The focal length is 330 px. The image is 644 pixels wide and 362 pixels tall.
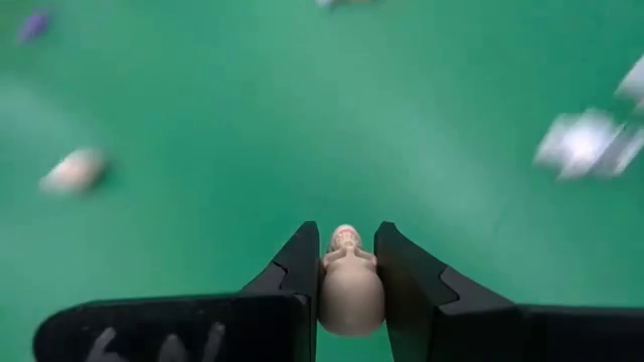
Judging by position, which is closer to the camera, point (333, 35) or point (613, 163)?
point (613, 163)

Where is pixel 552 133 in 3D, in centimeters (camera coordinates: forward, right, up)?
(14.7, 10.5, 2.2)

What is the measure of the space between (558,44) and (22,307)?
1.205 ft

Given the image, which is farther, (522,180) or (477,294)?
(522,180)

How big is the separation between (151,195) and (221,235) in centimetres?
6.6

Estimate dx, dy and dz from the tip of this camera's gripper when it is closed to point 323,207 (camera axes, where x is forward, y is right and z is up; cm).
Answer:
(6.4, -1.1, 0.5)

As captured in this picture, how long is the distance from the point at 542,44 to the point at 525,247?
103 millimetres

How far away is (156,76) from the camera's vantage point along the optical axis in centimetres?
24.2

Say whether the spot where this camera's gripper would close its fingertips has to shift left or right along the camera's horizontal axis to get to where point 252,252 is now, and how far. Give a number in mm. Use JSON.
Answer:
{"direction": "left", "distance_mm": 51}

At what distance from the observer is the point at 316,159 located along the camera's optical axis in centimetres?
18.2

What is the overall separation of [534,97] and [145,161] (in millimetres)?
238

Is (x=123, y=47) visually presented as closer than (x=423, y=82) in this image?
No

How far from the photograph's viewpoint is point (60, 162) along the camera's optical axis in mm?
252

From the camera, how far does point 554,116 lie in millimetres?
149

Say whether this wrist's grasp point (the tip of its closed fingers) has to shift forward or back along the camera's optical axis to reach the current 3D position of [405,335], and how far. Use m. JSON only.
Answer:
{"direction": "back", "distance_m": 0.028}

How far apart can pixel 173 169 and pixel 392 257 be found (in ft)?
0.576

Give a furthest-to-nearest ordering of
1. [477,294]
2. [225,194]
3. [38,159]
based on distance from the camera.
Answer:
[38,159]
[225,194]
[477,294]

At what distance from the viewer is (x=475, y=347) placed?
0.168ft

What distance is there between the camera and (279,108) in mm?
198

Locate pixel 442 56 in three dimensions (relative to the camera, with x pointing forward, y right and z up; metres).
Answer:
(0.173, 0.063, 0.067)

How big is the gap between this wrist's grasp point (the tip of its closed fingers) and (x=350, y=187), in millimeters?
64

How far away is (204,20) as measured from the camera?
0.239 m

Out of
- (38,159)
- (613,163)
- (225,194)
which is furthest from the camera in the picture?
(38,159)

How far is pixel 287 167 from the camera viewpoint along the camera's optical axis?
0.186 meters

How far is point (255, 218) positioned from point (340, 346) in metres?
0.080

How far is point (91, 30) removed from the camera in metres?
0.284

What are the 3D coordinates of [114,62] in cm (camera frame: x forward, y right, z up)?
(26.3, -17.2, 9.7)
